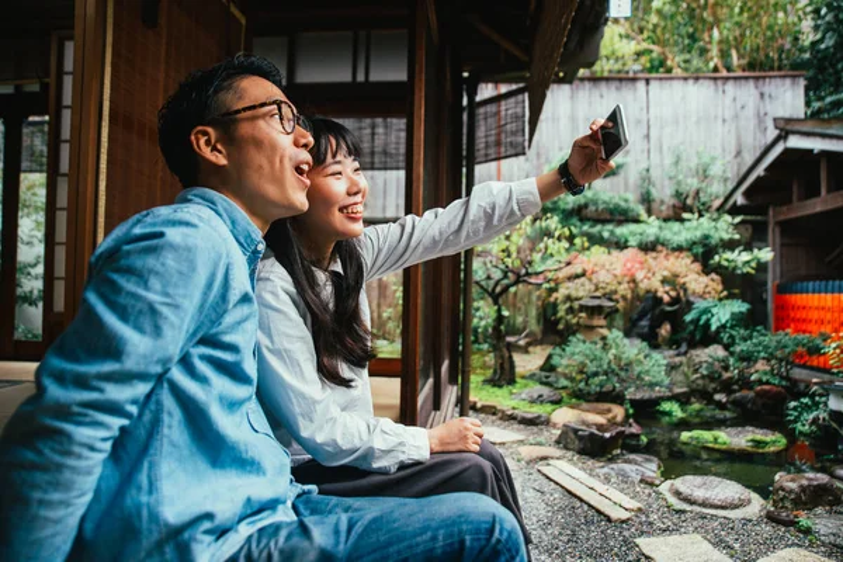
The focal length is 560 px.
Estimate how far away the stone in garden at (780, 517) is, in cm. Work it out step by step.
Edge pixels: (765, 514), (796, 521)
Physical size ≈ 21.9 cm
Size in the image = sqrt((796 - 765)^2 + (521 - 514)^2) = 32 px
Distance from the camera = focal length * physical size / size in the image = 560 * 21.9 / 32 = 383.2 cm
